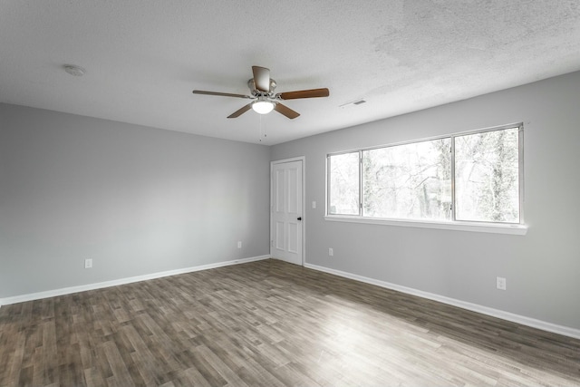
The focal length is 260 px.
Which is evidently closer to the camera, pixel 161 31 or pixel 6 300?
pixel 161 31

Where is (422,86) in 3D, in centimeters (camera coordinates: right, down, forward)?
(142, -114, 282)

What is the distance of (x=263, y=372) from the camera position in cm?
197

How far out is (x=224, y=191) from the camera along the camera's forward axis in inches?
209

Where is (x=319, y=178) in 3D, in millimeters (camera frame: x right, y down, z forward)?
(555, -273, 4961)

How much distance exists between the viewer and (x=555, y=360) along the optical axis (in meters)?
2.12

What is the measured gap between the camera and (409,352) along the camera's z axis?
223 cm

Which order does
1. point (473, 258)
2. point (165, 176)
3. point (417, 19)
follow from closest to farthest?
point (417, 19), point (473, 258), point (165, 176)

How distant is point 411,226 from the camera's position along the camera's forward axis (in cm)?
362

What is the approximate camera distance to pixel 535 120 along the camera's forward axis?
2719mm

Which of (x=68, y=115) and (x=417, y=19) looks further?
(x=68, y=115)

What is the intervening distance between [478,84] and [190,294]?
429 centimetres

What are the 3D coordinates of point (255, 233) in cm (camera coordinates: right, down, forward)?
(-76, 87, 575)

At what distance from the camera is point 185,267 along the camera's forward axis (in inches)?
187

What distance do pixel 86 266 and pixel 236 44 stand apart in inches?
150

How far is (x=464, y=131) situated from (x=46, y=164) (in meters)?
5.46

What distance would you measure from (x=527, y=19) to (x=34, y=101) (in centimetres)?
505

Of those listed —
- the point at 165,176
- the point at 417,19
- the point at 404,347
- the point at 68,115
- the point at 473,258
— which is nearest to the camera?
the point at 417,19

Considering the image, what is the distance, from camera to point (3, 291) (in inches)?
130

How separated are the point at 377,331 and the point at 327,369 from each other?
82 centimetres

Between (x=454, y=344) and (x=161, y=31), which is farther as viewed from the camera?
(x=454, y=344)

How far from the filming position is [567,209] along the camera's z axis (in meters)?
2.52

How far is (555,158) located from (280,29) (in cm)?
290
